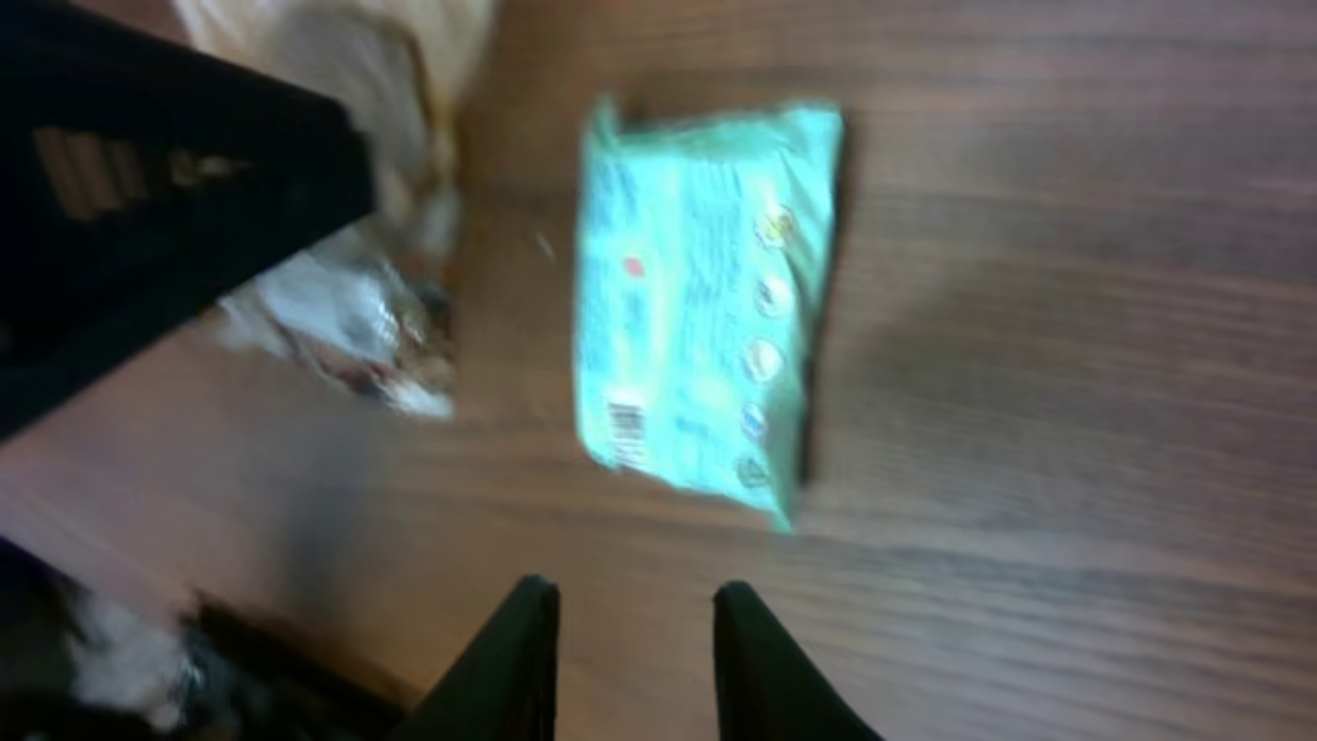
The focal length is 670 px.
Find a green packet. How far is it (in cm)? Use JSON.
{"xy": [706, 194], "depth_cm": 17.8}
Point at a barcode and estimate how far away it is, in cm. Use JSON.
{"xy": [624, 412], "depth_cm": 22.0}
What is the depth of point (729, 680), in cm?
7.5
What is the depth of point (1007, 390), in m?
0.183
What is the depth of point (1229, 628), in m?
0.172
